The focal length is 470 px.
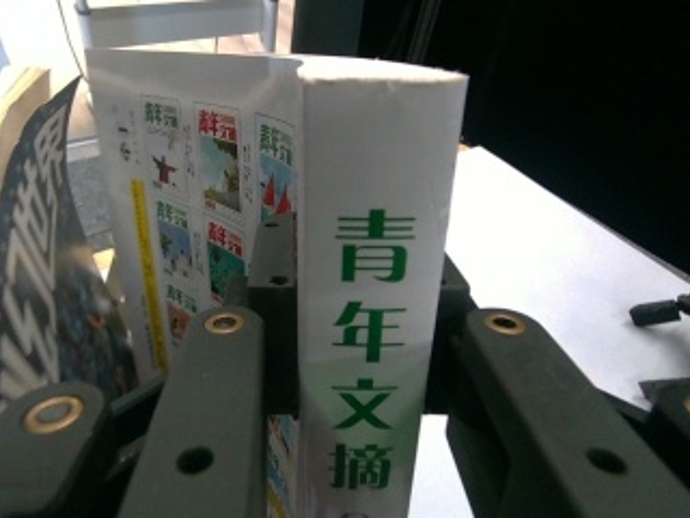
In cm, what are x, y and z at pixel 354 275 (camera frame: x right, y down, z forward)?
(0.1, 0.2, 6.5)

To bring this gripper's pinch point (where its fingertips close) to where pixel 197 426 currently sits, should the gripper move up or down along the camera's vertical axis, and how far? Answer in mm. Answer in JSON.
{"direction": "down", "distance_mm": 17}

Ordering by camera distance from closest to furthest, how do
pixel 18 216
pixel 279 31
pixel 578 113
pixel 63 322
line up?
pixel 18 216 → pixel 63 322 → pixel 578 113 → pixel 279 31

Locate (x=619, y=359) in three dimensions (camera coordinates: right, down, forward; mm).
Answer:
(270, 99, 481)

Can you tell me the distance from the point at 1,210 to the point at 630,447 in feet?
0.517

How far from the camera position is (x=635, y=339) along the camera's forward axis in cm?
50.4

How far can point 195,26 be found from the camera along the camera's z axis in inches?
72.28

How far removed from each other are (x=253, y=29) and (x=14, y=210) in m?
2.138

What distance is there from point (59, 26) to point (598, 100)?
88.77 inches

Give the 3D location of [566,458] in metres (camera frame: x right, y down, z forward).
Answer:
(0.023, 0.021, 0.052)

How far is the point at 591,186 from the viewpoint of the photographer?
4.327 feet

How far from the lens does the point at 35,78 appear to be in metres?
0.161

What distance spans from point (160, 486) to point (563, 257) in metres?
0.604

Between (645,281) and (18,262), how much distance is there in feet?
2.063

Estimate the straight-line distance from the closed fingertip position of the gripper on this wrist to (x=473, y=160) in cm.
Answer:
64.0

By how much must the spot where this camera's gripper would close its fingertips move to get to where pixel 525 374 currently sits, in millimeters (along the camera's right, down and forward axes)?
(24, 14, -46)

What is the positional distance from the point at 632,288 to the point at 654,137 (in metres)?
0.791

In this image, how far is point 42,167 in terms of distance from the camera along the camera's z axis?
18.0cm

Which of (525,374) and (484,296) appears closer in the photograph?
(525,374)

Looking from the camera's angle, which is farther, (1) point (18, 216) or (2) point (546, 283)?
(2) point (546, 283)

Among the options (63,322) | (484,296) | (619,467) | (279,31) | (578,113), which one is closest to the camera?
(619,467)

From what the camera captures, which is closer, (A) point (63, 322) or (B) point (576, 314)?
(A) point (63, 322)

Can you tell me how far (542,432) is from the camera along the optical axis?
2.17 inches

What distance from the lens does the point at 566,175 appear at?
1392 millimetres

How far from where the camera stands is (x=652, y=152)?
1.167 meters

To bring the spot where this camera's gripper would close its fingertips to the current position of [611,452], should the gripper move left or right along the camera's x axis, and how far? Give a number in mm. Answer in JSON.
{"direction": "right", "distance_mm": 28}

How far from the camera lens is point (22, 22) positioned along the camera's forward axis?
80.19 inches
